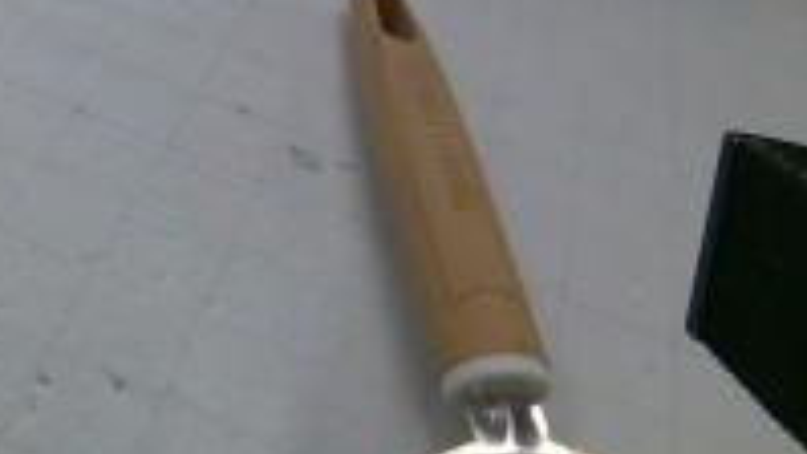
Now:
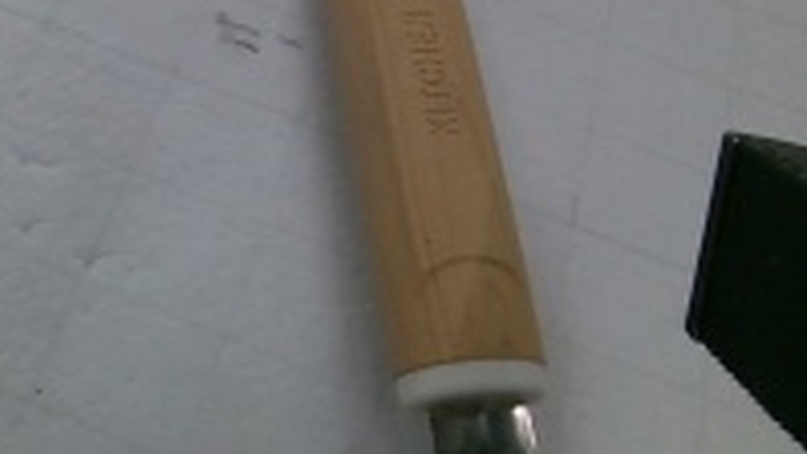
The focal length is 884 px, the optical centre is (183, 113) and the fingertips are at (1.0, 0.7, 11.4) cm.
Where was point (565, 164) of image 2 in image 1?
[555, 258]
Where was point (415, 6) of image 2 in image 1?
[437, 131]
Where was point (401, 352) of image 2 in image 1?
[443, 353]
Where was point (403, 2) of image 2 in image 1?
[429, 129]
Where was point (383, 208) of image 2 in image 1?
[423, 261]
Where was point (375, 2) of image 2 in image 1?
[408, 129]
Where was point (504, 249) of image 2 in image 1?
[514, 287]
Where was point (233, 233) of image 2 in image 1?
[310, 290]
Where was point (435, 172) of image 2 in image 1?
[460, 235]
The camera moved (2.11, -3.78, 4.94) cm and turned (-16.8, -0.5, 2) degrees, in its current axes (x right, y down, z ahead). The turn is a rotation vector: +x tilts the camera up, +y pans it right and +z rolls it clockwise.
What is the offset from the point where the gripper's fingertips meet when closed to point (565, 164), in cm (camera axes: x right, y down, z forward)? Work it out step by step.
Match in image 1: (555, 258)
Lens distortion: small
Corrected for the turn = (555, 258) rotated by (16.8, 0.5, -2) degrees = (563, -16)
Parallax in y = -16 - 164 = -180 px
Pixels from centre = -16 - 113 = -129 px
Depth = (focal length * move down - pixels from centre * move ahead) / parallax = (884 * (-3.78) - (-129) * 4.94) / (-180) = (-3341.52 - (-637.26)) / (-180) = -2704.26 / (-180) = 15.0 cm
Right of the camera = (x - centre x) * depth / focal length = (565 - 183) * 15.0 / 884 = 6.5 cm
Down from the camera = (y - centre y) * depth / focal length = (164 - 113) * 15.0 / 884 = 0.9 cm
From the fingertips = (right, down, depth) - fingertips = (6.5, 0.9, 15.0) - (1.0, 0.7, 11.4) = (5.5, 0.2, 3.6) cm
Between the fingers? no
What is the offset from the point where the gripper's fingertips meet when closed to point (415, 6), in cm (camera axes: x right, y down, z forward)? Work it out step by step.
Match in image 1: (437, 131)
Lens distortion: small
Corrected for the turn = (437, 131) rotated by (16.8, 0.5, -2) degrees = (452, -144)
Parallax in y = -144 - 6 = -150 px
Pixels from centre = -144 - 113 = -257 px
Depth = (focal length * move down - pixels from centre * move ahead) / parallax = (884 * (-3.78) - (-257) * 4.94) / (-150) = (-3341.52 - (-1269.58)) / (-150) = -2071.94 / (-150) = 13.8 cm
Right of the camera = (x - centre x) * depth / focal length = (415 - 183) * 13.8 / 884 = 3.6 cm
Down from the camera = (y - centre y) * depth / focal length = (6 - 113) * 13.8 / 884 = -1.7 cm
From the fingertips = (right, down, depth) - fingertips = (3.6, -1.7, 13.8) - (1.0, 0.7, 11.4) = (2.6, -2.4, 2.4) cm
Between the fingers? no
